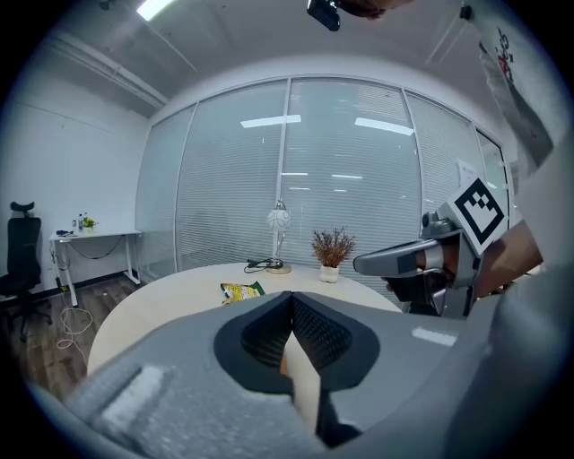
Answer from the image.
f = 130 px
In this photo, of point [334, 235] and point [254, 255], the more distant one is point [254, 255].
Of point [176, 177] and point [410, 258], the camera is farther from point [176, 177].
In this image, the depth of point [221, 245] is roughly 1048mm.
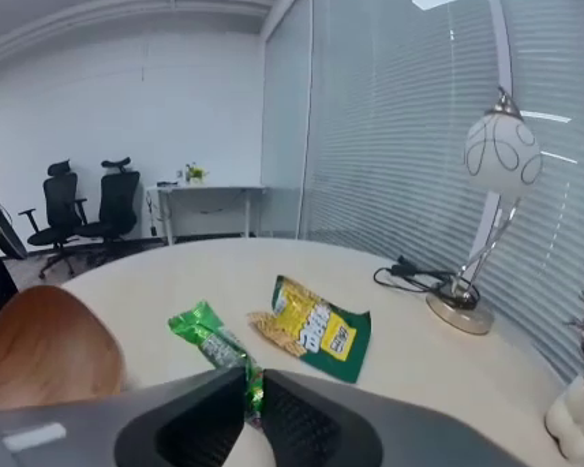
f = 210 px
In this photo, of point [254, 314] and point [219, 230], the more distant one is point [219, 230].
Of point [378, 281] and point [322, 302], the camera is farther from point [378, 281].
In this image, the depth of point [412, 387] is roughly 193mm.
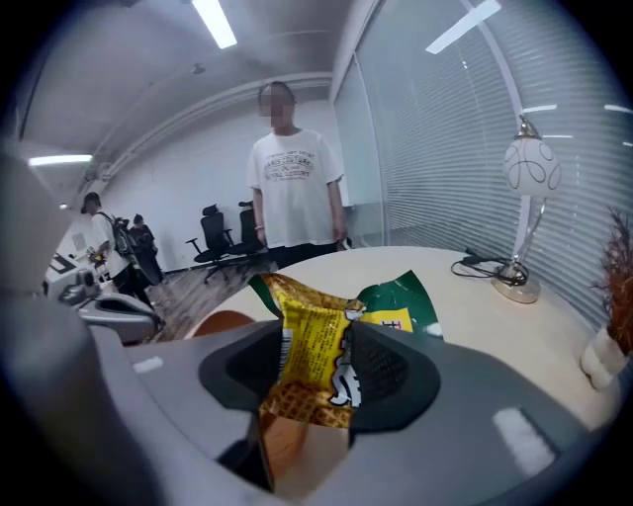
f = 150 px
In this photo, of point [431, 127] and point [287, 282], the more distant one is point [431, 127].
Of point [458, 262] and point [224, 159], the camera is farther from point [224, 159].
In this image, the depth of point [380, 152] is roughly 1066mm.
